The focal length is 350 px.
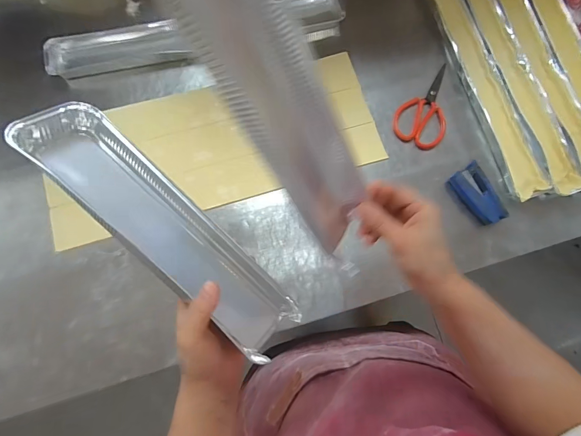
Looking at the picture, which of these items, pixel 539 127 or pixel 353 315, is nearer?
pixel 539 127

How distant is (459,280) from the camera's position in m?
0.312

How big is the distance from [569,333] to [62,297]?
166.0 cm

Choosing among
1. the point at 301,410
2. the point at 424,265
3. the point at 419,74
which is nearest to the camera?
the point at 424,265

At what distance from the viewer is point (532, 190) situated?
0.594 meters

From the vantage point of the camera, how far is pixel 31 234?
2.177 feet

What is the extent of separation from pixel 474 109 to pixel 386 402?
564mm

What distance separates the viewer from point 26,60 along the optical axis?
76.6cm

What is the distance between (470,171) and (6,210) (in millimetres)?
836

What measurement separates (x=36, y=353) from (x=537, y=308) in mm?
1570

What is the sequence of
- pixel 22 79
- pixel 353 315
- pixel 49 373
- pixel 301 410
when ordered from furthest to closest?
1. pixel 353 315
2. pixel 22 79
3. pixel 49 373
4. pixel 301 410

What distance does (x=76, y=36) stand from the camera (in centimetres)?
74.2

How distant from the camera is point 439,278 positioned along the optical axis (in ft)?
1.028

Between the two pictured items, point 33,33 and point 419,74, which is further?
point 33,33

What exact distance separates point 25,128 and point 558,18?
3.101 feet

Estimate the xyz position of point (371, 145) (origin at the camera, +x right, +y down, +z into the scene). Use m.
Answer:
(0.163, -0.140, 0.654)

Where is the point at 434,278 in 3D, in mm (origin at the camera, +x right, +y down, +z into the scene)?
(139, 58, 315)

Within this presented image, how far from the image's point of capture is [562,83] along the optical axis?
634mm

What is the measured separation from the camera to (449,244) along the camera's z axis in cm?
60.6

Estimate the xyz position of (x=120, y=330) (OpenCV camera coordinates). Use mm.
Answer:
(-275, 189, 626)

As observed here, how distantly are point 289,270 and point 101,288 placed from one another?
318mm

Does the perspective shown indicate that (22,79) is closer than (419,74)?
No

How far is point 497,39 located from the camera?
679mm
